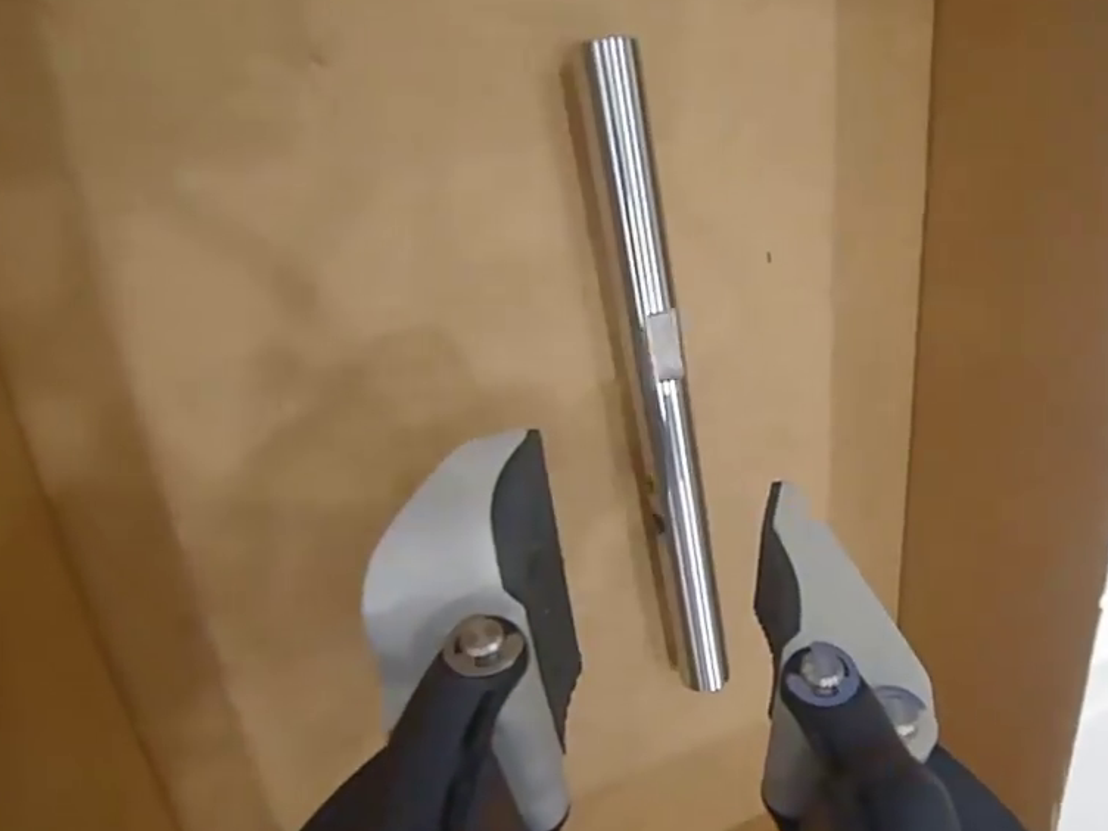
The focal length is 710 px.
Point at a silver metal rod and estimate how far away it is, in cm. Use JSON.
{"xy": [610, 61], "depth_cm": 13.3}
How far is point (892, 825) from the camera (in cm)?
7.4
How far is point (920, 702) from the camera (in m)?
0.09
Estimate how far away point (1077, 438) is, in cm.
16.9
